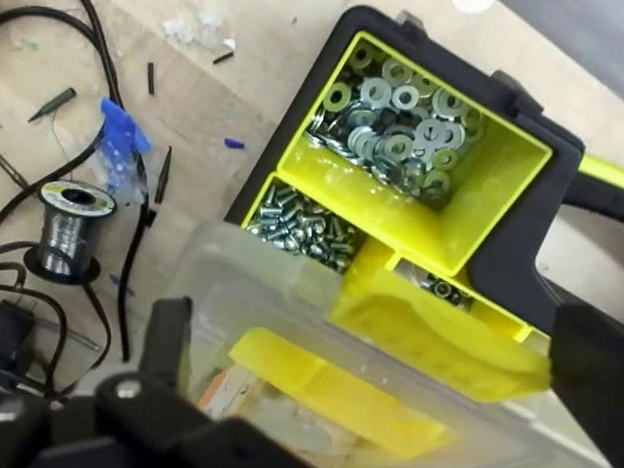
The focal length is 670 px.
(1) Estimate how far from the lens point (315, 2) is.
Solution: Somewhere near 41.8 cm.
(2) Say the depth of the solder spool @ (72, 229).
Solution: 44.5 cm from the camera.
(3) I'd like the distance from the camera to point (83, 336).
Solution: It's about 51.7 cm away.
